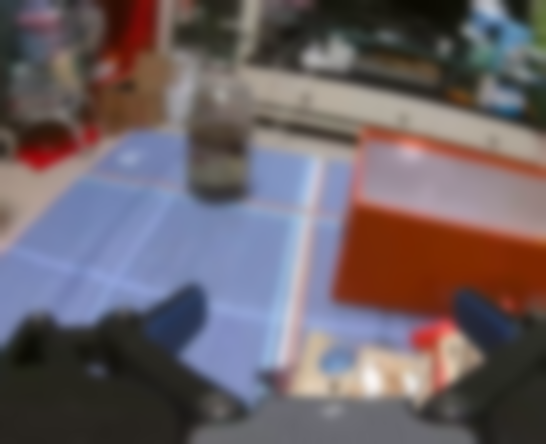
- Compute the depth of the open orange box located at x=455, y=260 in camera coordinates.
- 0.9 feet
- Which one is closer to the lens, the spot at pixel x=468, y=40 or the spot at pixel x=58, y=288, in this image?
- the spot at pixel x=58, y=288
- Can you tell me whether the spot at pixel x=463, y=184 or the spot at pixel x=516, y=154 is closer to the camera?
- the spot at pixel x=463, y=184
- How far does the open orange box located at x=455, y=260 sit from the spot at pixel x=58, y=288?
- 1.1 feet
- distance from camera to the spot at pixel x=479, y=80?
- 4.6 feet
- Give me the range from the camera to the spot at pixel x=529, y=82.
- 4.3 feet
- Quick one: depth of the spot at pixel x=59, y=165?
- 4.0 feet
